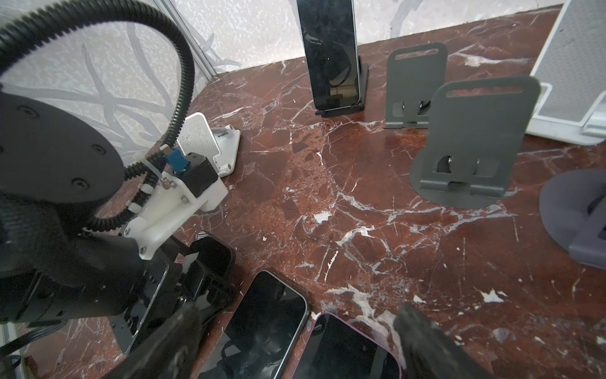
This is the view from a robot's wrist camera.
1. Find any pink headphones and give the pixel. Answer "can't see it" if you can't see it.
can't see it
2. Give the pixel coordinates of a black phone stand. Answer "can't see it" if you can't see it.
(344, 110)
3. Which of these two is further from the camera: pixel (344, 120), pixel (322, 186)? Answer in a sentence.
Pixel (344, 120) is the more distant one.
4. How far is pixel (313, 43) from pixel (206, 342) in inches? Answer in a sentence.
I'd say 14.5 inches.
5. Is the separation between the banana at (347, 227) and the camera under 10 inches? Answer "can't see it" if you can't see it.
can't see it
